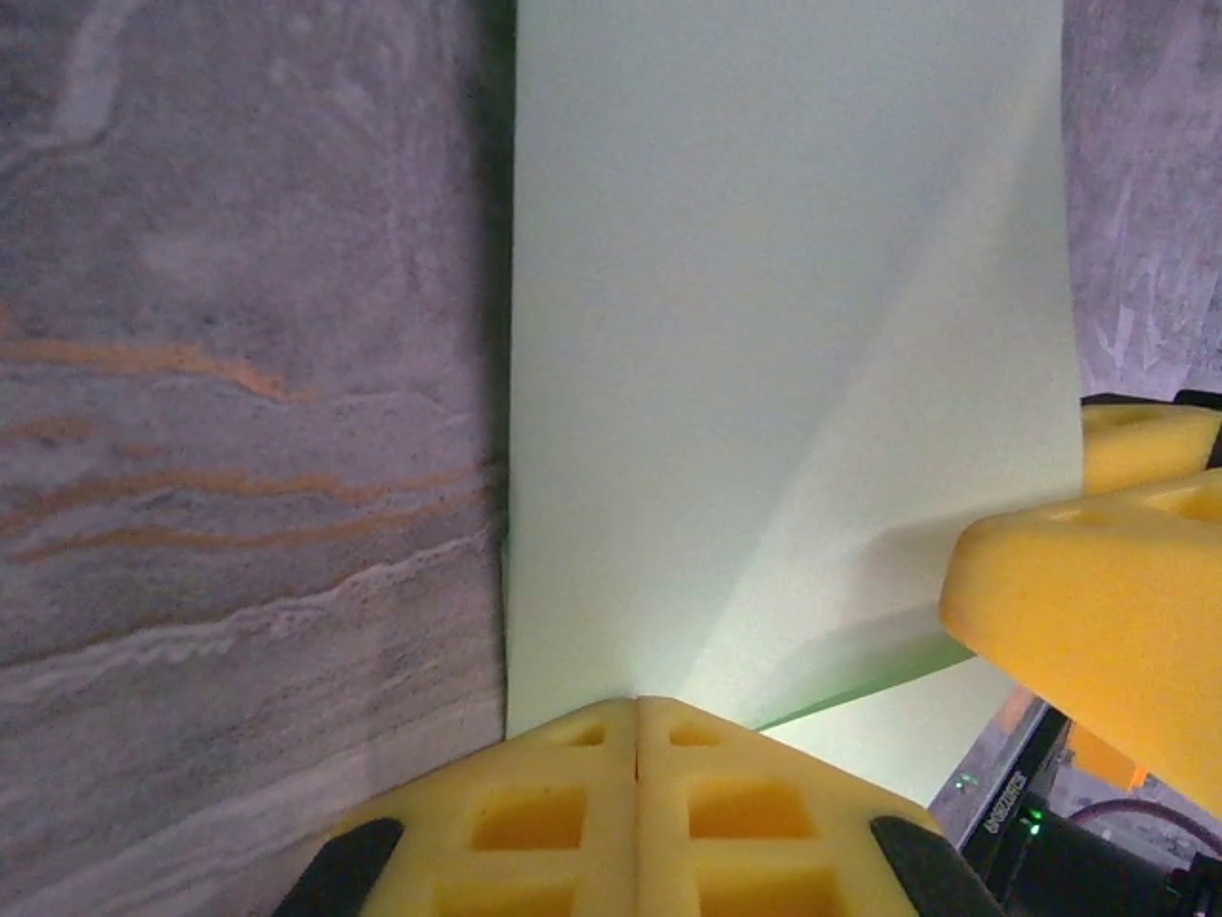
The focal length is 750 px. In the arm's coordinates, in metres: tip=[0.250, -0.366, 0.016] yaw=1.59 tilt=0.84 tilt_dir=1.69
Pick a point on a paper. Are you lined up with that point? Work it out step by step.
Paper: pixel (764, 287)
Where the gripper would land if it went straight down: (630, 741)
Offset right in the picture ≈ 0.019 m
Offset up in the picture ≈ 0.054 m
Picture right, in the arm's axes = (cos(yaw), sin(yaw)) = (cos(1.59), sin(1.59)) = (-0.019, 1.000)
Picture up, in the arm's axes = (-sin(yaw), cos(yaw)) = (-1.000, -0.019)
Move = offset right × picture right + offset up × picture up = 0.019 × (-0.019, 1.000) + 0.054 × (-1.000, -0.019) = (-0.054, 0.018) m
Target = tip + move = (0.250, -0.366) + (-0.054, 0.018) = (0.196, -0.348) m
Distance to move = √((-0.054)² + 0.018²) = 0.057 m
Lined up (within 0.02 m)? 0.057 ≥ 0.02, so no
